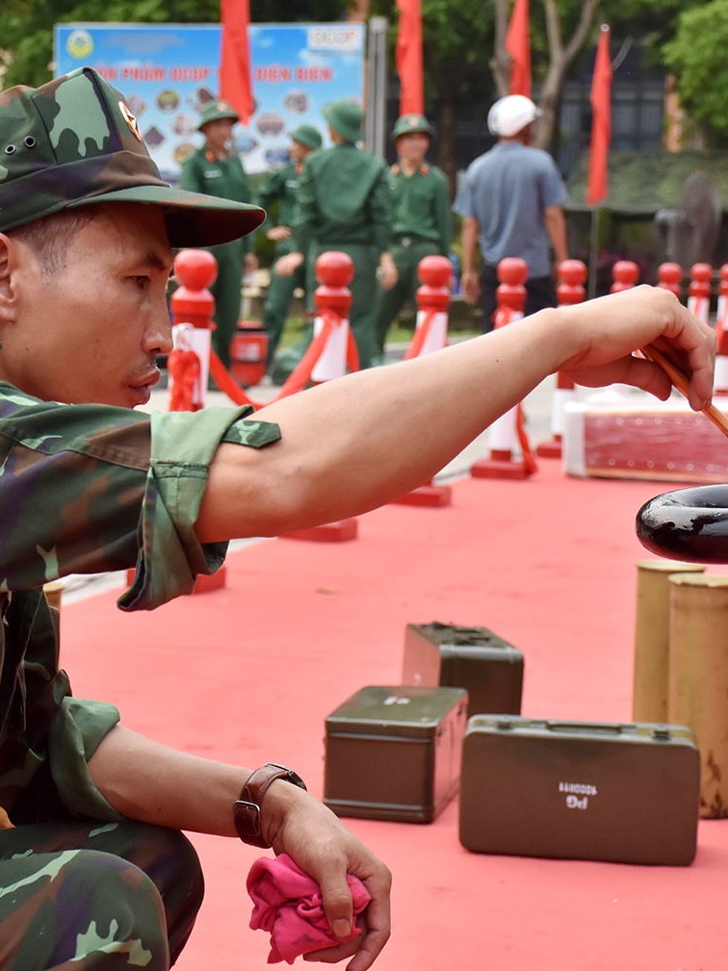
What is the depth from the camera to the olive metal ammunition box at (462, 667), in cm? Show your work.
Opposite edges: (402, 669), (524, 669)
Actual size parallel to the image plane: about 30.5 cm
Size in pixels = 524 - 402 = 122 px
Focal length: about 1550 px
Depth = focal length * actual size / size in pixels = 1550 * 30.5 / 122 = 387.5 cm
